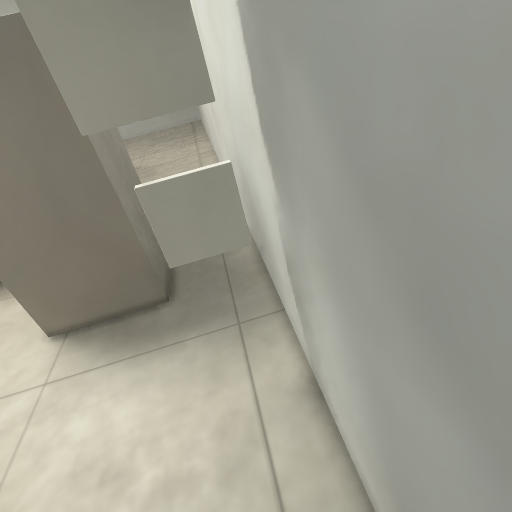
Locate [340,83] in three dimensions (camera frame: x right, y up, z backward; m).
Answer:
(0.058, 0.117, -0.207)

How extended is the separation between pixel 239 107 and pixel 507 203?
0.644 meters

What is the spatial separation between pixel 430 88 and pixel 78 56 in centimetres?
49.2

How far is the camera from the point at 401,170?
169mm

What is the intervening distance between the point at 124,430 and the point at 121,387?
13.3 cm

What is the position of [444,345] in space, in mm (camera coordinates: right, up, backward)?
(110, -52, -178)

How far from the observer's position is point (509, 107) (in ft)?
0.334

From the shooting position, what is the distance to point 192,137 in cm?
377.1

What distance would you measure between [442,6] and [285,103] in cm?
23.8

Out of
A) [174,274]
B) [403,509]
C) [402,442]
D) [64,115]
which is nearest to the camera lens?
[402,442]

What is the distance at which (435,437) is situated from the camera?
8.75 inches

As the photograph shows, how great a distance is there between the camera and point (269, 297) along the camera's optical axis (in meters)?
1.012

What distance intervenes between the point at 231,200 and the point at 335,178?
0.348m

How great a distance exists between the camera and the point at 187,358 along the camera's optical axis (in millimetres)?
870

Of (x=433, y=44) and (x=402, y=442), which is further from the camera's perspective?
(x=402, y=442)

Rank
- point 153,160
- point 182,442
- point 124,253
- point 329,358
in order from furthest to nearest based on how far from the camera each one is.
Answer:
point 153,160 → point 124,253 → point 182,442 → point 329,358

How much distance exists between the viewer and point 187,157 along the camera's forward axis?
2.936m

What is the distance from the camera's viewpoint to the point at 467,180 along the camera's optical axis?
127 mm

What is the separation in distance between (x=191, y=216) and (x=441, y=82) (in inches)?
19.83

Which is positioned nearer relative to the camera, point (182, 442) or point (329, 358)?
point (329, 358)

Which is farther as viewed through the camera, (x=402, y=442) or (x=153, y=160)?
(x=153, y=160)

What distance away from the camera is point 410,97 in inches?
5.74

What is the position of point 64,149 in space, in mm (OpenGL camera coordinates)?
(-503, 280, -798)
